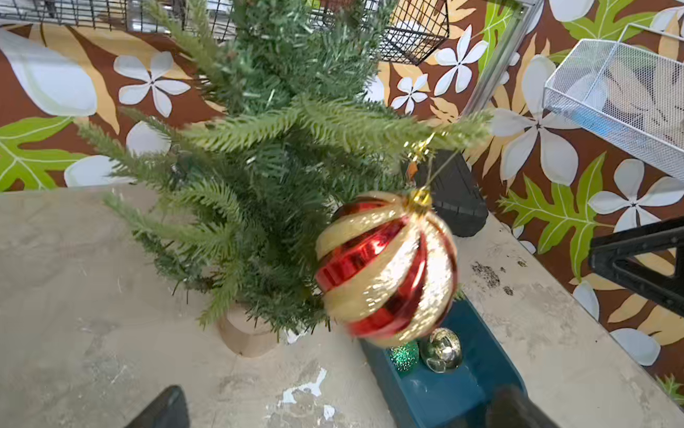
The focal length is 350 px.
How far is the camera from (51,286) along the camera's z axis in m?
0.42

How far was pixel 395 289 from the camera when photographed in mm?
157

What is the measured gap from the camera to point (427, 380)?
1.548 feet

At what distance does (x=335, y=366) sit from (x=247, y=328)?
0.417ft

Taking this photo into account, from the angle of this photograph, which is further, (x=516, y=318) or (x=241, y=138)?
(x=516, y=318)

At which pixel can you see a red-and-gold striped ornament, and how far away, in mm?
[383, 268], 157 mm

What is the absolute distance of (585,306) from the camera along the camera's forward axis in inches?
28.98

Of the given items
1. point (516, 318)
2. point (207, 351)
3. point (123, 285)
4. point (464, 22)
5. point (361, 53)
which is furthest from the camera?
point (464, 22)

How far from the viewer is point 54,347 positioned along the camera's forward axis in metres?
0.38

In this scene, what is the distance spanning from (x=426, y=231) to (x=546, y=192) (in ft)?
2.43

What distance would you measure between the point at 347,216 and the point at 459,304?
40.2cm

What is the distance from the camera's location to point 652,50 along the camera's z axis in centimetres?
58.5

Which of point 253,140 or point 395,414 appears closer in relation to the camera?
point 253,140

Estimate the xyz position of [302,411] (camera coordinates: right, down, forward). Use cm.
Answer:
(-4.5, 21.1, 40.6)

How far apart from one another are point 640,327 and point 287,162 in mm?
759

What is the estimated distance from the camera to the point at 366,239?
0.524 ft

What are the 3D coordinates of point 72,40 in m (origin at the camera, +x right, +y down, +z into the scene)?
(-0.340, -0.205, 0.439)

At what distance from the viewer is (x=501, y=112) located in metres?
0.85
